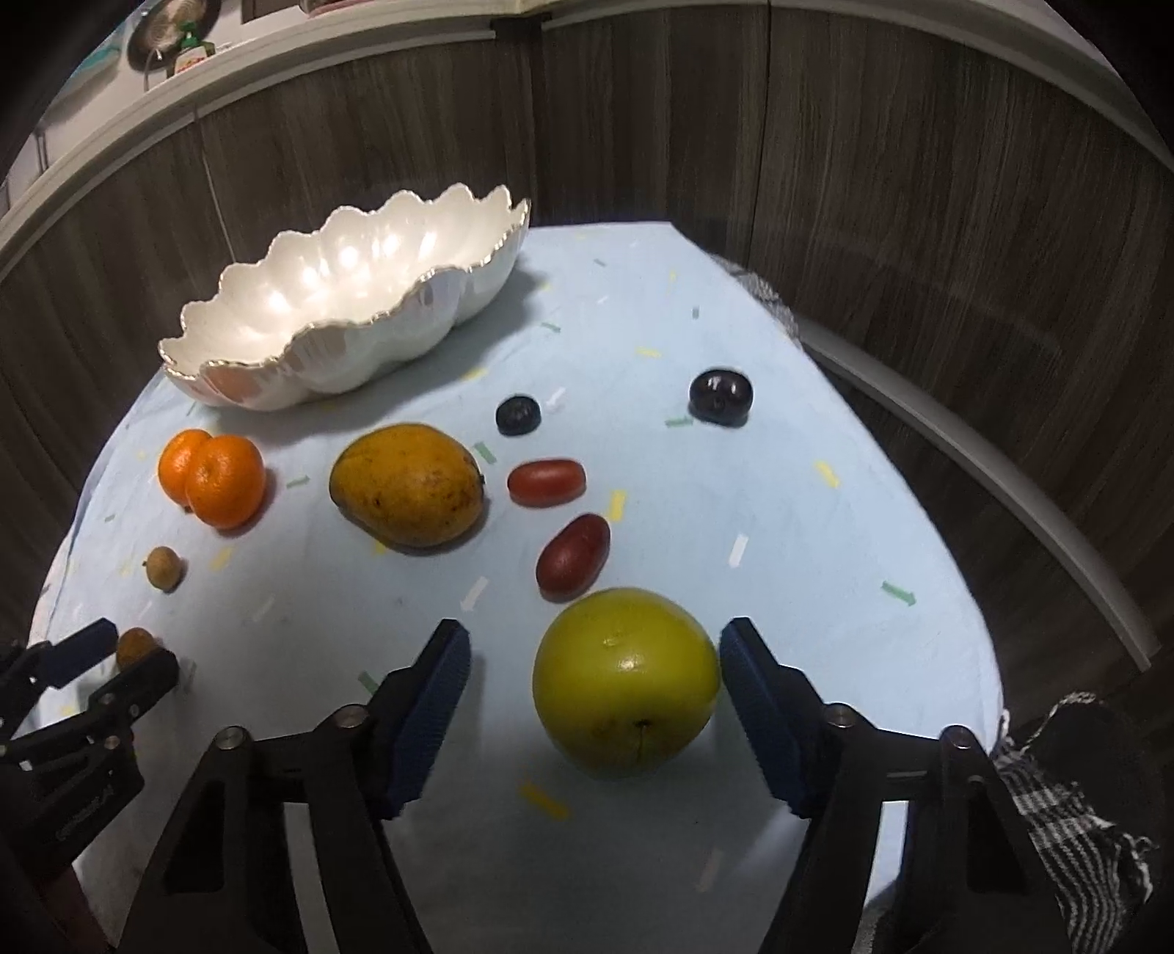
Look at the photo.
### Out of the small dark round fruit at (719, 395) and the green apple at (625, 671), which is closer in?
green apple

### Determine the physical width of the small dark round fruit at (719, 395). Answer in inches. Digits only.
1.1

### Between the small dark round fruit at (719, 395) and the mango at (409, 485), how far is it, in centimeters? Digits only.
13.5

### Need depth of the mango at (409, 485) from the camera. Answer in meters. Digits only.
0.148

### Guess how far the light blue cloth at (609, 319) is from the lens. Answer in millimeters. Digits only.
269

